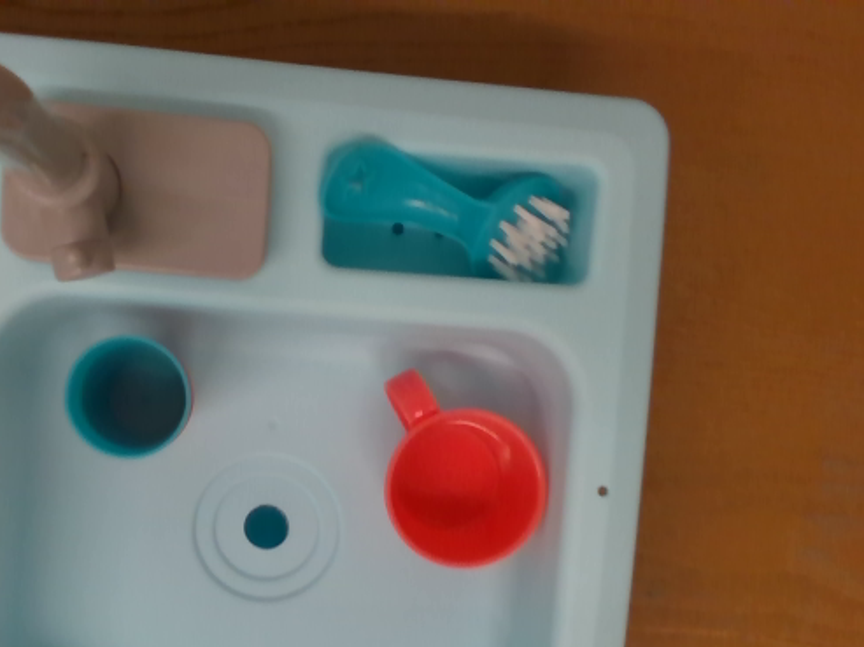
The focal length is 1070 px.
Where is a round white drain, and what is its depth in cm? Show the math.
Pixel: (265, 521)
Endpoints: (216, 578), (318, 476)
Apparent size = √((318 − 216)² + (578 − 476)²) = 144 px
Real size ≈ 5.8 cm
Distance from the camera = focal length × real size / apparent size = 1070 × 5.8 / 144 = 43.1 cm
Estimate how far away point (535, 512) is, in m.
0.39
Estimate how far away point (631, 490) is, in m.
0.37
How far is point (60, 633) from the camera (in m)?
0.43
